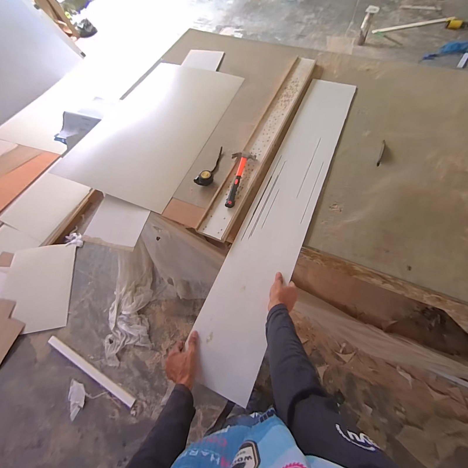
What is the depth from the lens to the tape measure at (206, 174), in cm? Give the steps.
Edges: (222, 147), (193, 182)
True span across the line of sight ~ 18.8 cm
Span in the image = sqrt((222 - 193)**2 + (182 - 147)**2) = 45 px
Focal length ~ 230 px
Depth = focal length * true span / span in the image = 230 * 18.8 / 45 = 96.1 cm
